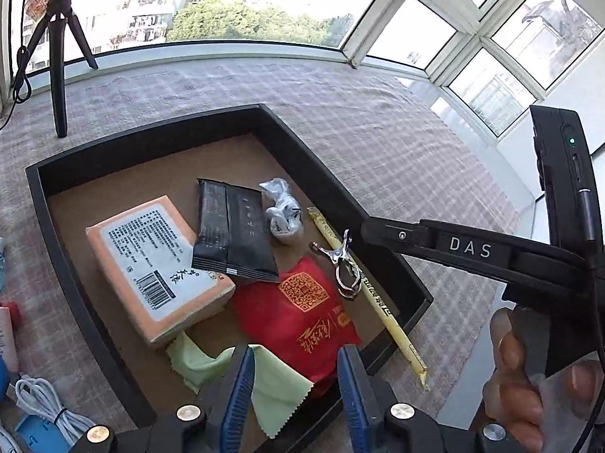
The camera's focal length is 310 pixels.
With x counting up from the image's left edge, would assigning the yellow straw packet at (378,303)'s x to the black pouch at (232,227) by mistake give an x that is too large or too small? too large
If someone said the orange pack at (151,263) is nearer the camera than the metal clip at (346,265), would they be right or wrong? right
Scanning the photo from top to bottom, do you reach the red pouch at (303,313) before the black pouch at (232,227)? no
